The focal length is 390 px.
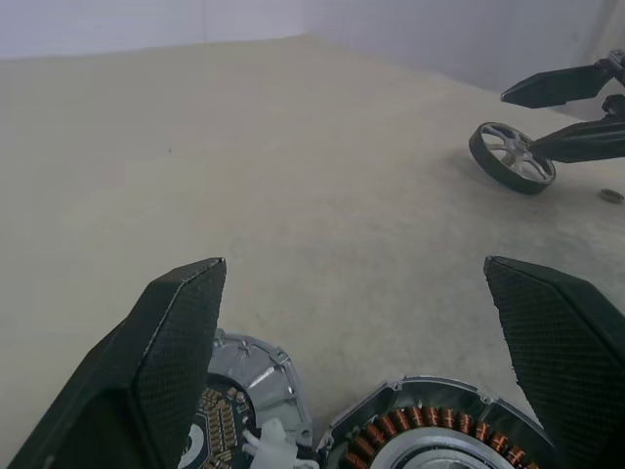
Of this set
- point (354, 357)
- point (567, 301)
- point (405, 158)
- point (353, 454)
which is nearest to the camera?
point (567, 301)

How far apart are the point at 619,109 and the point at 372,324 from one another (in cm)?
23.3

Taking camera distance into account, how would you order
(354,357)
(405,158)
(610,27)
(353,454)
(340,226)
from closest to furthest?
1. (353,454)
2. (354,357)
3. (340,226)
4. (405,158)
5. (610,27)

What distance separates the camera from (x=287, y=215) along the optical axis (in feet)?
0.929

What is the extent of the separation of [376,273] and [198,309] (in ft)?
0.574

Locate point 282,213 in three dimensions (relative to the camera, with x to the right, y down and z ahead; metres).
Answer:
(-0.022, -0.017, 0.284)

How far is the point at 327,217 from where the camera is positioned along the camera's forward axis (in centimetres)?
28.7

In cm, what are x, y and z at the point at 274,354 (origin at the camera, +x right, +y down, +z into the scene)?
(-1.4, 4.3, 14.1)

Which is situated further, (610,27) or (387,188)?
(610,27)

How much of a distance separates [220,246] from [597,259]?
0.269m

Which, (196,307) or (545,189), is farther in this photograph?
(545,189)

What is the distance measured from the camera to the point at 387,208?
1.006 ft

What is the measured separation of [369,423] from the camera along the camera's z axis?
0.126m

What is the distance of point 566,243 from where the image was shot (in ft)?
0.953

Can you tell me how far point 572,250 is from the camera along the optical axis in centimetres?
28.3

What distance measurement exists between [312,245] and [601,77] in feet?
0.841

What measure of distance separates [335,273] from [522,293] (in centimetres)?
16.0

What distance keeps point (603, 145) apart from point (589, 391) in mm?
235

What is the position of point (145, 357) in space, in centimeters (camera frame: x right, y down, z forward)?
(-2.6, 1.9, 6.1)

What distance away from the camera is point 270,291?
8.64 inches

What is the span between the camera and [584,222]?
0.318 meters

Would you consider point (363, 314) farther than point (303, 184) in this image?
No

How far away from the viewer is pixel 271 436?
11.9cm
